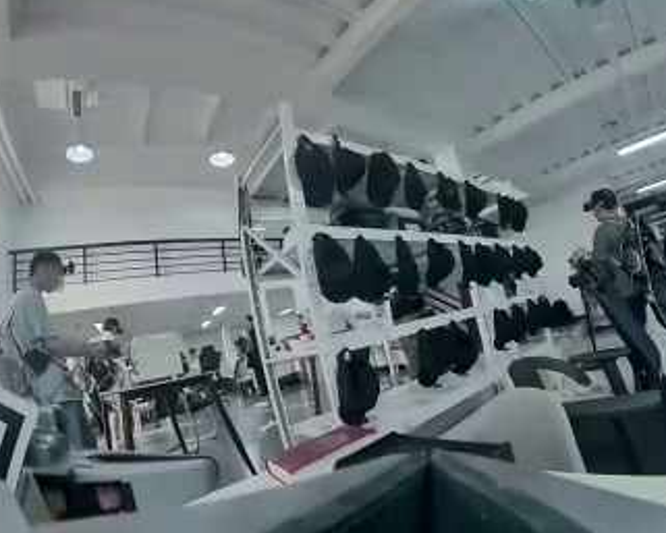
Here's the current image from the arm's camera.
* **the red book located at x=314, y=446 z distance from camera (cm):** 64
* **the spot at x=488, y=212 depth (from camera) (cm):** 202
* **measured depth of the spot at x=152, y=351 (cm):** 176
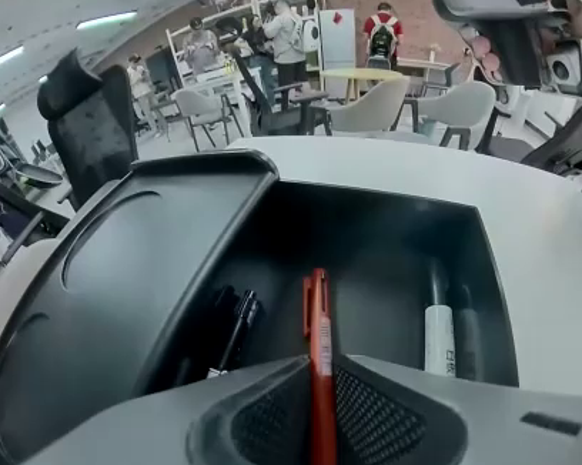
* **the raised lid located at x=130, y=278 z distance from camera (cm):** 9
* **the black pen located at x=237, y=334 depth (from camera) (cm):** 11
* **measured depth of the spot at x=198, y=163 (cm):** 14
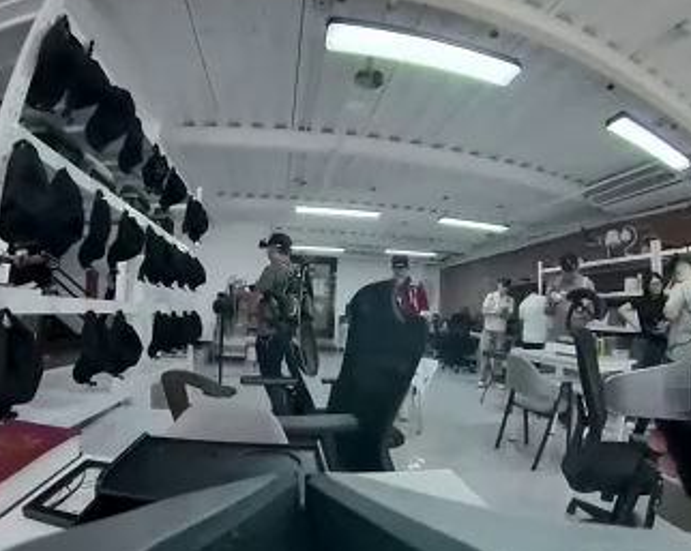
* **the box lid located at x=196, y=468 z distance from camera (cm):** 29
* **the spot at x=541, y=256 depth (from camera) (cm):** 470
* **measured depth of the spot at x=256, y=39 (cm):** 192
